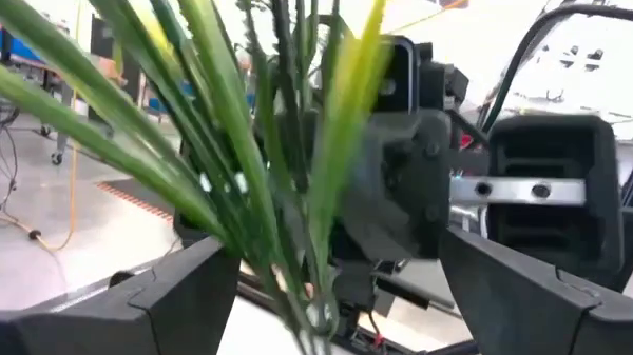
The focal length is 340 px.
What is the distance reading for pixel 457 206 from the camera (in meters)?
0.14

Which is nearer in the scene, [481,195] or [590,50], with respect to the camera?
[481,195]

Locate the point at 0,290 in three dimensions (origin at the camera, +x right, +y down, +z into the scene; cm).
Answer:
(-162.4, 58.0, 171.6)

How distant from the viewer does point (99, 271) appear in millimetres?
2070

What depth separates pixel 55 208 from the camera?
2669mm

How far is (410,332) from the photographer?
2.589 feet

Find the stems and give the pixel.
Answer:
(273, 189)

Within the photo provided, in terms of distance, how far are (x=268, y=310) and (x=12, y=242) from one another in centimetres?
228.7

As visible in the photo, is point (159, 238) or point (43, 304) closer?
point (43, 304)

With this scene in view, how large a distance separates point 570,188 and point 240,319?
26.05 inches

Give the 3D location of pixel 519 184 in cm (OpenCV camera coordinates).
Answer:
(8.0, 0.3, 13.5)

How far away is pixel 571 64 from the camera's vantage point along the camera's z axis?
3.93 m

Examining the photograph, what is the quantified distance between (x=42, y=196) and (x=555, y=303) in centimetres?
359.7

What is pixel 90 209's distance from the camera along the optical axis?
9.295 ft

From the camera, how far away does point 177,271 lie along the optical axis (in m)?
0.07

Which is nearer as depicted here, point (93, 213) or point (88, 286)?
point (88, 286)

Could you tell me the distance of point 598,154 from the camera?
12.7cm

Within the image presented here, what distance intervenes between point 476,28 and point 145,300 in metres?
4.03
